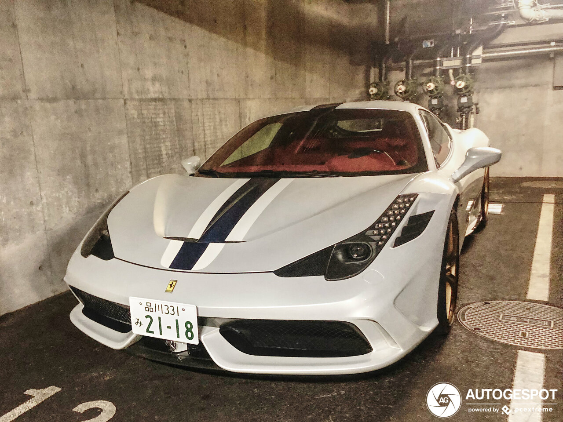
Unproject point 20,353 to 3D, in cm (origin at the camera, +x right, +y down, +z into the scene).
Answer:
(-135, 74, 245)

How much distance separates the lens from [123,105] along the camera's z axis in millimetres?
3883

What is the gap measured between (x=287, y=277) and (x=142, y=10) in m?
3.25

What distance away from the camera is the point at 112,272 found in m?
1.98

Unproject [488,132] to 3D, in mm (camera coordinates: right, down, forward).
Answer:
(3463, -1314, 7891)

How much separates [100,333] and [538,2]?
785 cm

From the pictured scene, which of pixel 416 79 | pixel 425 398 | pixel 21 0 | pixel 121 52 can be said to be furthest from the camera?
pixel 416 79

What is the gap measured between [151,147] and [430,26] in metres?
6.21

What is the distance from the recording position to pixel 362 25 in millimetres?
8781

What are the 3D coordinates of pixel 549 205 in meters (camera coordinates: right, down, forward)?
(3.02, -0.06, 5.31)

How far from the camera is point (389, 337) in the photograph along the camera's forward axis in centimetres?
172

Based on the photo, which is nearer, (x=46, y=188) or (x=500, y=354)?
(x=500, y=354)

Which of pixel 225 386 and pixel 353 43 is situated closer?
pixel 225 386

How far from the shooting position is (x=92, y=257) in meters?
2.17

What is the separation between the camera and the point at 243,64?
570cm

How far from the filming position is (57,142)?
3303 millimetres

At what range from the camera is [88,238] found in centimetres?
236

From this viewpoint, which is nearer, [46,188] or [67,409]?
[67,409]

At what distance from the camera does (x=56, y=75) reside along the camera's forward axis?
3.27 m

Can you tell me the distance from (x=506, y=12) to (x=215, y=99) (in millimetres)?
5059

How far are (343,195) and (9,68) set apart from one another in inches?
90.0

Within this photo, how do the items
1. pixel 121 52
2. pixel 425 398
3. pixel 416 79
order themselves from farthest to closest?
pixel 416 79 → pixel 121 52 → pixel 425 398

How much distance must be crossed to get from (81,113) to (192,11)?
72.9 inches
